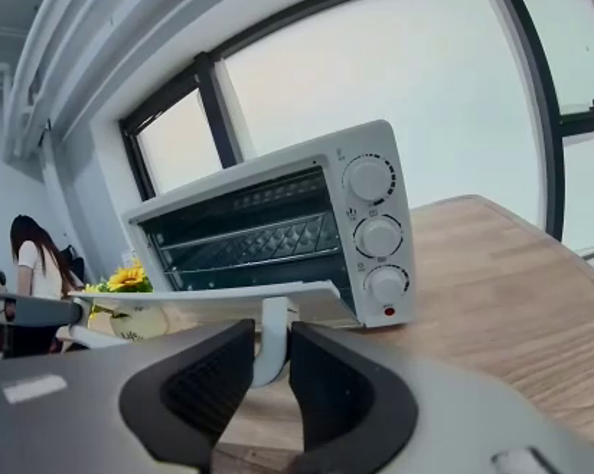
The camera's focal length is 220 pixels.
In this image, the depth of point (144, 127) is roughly 123.0 cm.
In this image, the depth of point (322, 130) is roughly 100.5 cm.
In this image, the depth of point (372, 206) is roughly 22.2 cm.
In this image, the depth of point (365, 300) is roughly 26.9 cm.
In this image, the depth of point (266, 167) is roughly 22.9 cm.
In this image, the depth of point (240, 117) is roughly 107.7 cm.
